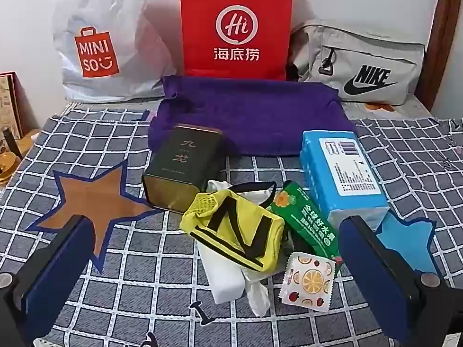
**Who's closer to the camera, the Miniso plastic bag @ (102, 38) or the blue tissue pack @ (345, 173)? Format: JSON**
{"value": "blue tissue pack"}

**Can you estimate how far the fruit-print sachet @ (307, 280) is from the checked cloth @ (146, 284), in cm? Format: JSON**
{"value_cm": 18.1}

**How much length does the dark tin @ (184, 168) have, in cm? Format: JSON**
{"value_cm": 13.8}

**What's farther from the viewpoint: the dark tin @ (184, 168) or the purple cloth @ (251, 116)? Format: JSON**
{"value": "purple cloth"}

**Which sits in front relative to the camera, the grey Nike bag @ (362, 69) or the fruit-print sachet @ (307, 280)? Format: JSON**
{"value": "fruit-print sachet"}

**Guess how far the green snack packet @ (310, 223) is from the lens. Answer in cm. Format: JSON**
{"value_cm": 32.0}

